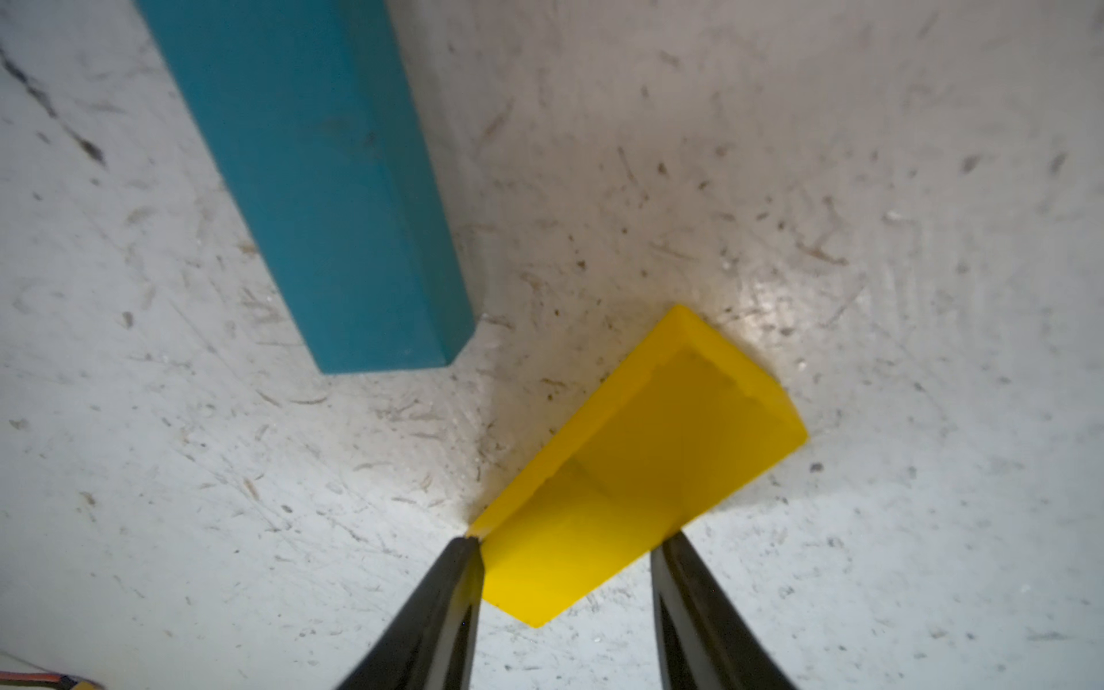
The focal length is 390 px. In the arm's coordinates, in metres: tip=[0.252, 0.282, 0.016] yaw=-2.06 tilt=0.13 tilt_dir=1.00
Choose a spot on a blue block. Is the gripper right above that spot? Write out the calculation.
Blue block: at (289, 75)
Going straight down, the gripper lands at: (554, 562)
Gap right in the picture ≈ -0.038 m
Gap up in the picture ≈ 0.094 m
Picture right, in the arm's axes = (cos(yaw), sin(yaw)) = (cos(-2.06), sin(-2.06)) = (-0.470, -0.883)
Picture up, in the arm's axes = (-sin(yaw), cos(yaw)) = (0.883, -0.470)
Move = gap right × picture right + gap up × picture up = -0.038 × (-0.470, -0.883) + 0.094 × (0.883, -0.470) = (0.101, -0.011) m
Goal = tip + move = (0.252, 0.282) + (0.101, -0.011) = (0.353, 0.271) m
Length of the move = √(0.101² + (-0.011)²) = 0.102 m
Lined up (within 0.02 m)? 0.102 ≥ 0.02, so no
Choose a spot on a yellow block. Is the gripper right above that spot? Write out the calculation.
Yellow block: at (687, 420)
Going straight down, the gripper lands at: (554, 562)
Gap right in the picture ≈ 0.024 m
Gap up in the picture ≈ 0.044 m
Picture right, in the arm's axes = (cos(yaw), sin(yaw)) = (cos(-2.06), sin(-2.06)) = (-0.470, -0.883)
Picture up, in the arm's axes = (-sin(yaw), cos(yaw)) = (0.883, -0.470)
Move = gap right × picture right + gap up × picture up = 0.024 × (-0.470, -0.883) + 0.044 × (0.883, -0.470) = (0.028, -0.042) m
Goal = tip + move = (0.252, 0.282) + (0.028, -0.042) = (0.280, 0.240) m
Length of the move = √(0.028² + (-0.042)²) = 0.050 m
Lined up (within 0.02 m)? 0.050 ≥ 0.02, so no
